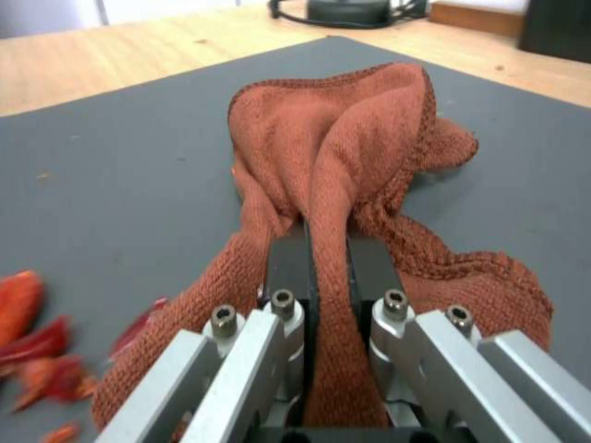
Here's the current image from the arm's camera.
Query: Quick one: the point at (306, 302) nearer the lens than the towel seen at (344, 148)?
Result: yes
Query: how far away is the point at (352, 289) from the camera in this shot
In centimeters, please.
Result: approximately 9.6 centimeters
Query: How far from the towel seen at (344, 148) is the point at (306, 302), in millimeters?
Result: approximately 62 millimeters
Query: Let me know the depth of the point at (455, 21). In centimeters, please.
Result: approximately 53.7 centimeters
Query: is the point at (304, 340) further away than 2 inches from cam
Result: yes
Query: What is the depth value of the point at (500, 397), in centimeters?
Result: approximately 5.7 centimeters
